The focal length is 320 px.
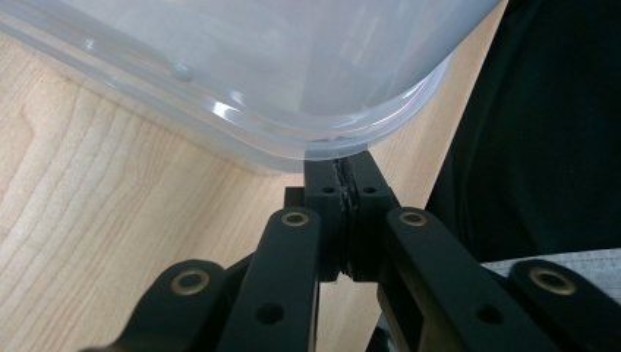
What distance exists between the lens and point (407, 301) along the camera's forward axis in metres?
0.075

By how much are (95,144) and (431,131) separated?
228 mm

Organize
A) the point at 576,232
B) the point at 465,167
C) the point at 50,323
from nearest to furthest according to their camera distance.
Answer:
1. the point at 50,323
2. the point at 576,232
3. the point at 465,167

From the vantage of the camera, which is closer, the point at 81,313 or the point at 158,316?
the point at 158,316

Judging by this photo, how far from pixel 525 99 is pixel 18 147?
0.345m

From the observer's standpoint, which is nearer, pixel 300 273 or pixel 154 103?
pixel 300 273

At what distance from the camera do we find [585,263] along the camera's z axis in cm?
21.0

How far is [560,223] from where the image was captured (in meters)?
0.221

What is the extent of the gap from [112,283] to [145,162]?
7.4cm

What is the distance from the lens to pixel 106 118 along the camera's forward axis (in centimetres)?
19.1

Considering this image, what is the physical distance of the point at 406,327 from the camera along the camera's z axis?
0.071m

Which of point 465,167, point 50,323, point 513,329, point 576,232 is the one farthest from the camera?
point 465,167

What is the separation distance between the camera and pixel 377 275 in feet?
0.295

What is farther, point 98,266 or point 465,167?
point 465,167

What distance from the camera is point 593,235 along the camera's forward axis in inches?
8.32

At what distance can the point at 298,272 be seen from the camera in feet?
0.201

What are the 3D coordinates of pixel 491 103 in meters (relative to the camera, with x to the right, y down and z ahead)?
(0.148, -0.059, 0.258)

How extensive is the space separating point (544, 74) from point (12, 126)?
362mm

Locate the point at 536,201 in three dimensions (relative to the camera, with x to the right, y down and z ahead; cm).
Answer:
(16.4, 1.9, 22.9)

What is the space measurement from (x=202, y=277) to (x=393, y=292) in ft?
0.150

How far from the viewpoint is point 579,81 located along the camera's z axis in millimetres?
226

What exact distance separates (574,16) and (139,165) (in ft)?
1.118

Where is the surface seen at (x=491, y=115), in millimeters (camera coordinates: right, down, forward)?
(147, -49, 256)
